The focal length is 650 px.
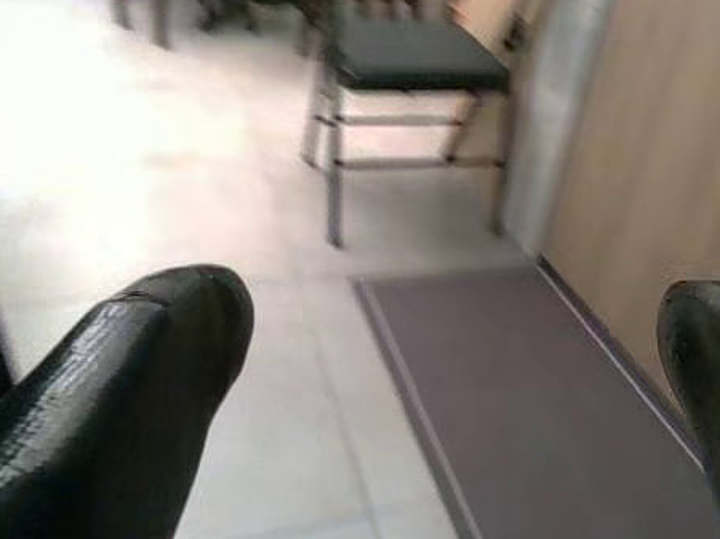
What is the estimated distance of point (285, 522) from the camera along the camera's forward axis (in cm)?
93.1

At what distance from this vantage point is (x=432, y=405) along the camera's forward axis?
111.7 cm

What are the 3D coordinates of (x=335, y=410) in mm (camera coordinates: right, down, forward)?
(-40, 236, 1098)

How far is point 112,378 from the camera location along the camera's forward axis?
0.068 m

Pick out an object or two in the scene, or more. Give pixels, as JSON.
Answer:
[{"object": "black folding chair", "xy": [423, 29]}, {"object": "purple mat", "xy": [564, 435]}]

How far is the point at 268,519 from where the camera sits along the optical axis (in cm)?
93.3

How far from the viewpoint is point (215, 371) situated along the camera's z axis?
9.4cm

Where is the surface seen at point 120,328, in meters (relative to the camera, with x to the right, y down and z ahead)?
(-0.026, 0.006, 0.073)

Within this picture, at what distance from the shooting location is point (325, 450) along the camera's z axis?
1.031 m

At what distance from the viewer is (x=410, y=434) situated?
106.9 centimetres

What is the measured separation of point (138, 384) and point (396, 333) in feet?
3.954

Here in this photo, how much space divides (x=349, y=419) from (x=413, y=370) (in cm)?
16.9

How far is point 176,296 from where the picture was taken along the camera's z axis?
0.264 ft
